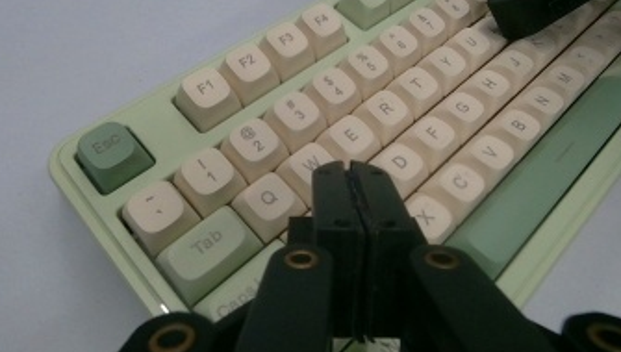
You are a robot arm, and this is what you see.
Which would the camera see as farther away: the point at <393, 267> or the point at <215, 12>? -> the point at <215, 12>
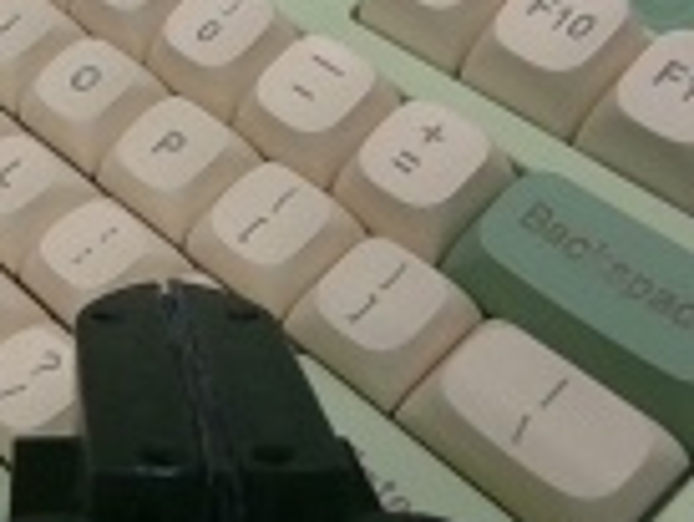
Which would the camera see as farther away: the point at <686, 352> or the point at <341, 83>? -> the point at <341, 83>
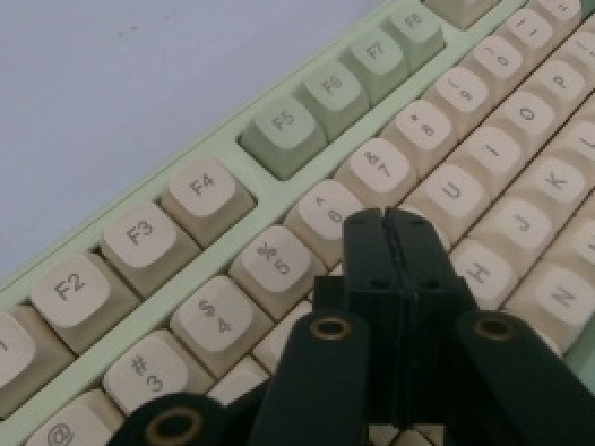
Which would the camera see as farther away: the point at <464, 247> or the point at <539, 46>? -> the point at <539, 46>
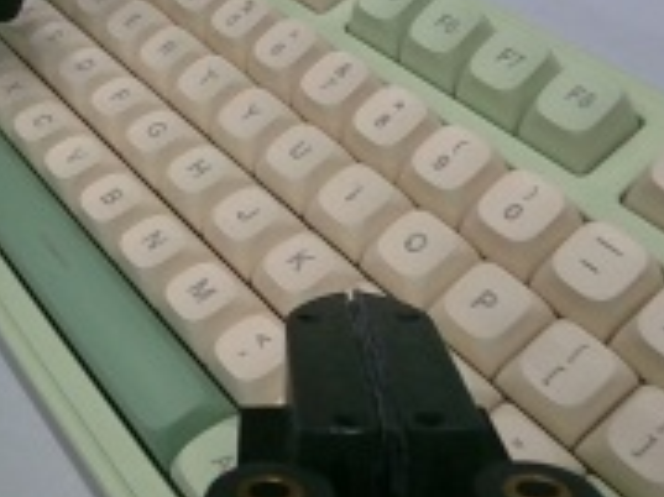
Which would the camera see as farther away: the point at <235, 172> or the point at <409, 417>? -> the point at <235, 172>
